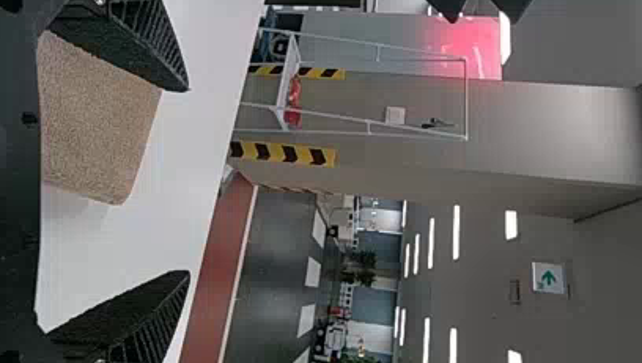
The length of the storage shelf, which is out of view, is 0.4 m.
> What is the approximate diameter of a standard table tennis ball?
A standard table tennis ball is approximately 40 millimetres in diameter.
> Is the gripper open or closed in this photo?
The gripper is open.
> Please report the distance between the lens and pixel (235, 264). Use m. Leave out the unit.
2.95
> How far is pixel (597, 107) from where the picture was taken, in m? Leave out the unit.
2.12
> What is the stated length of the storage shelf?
The stated length of the storage shelf is 0.4 m.
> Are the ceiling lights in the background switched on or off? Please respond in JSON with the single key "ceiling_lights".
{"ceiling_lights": "on"}
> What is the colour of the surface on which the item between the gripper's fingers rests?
The item rests on a white surface.
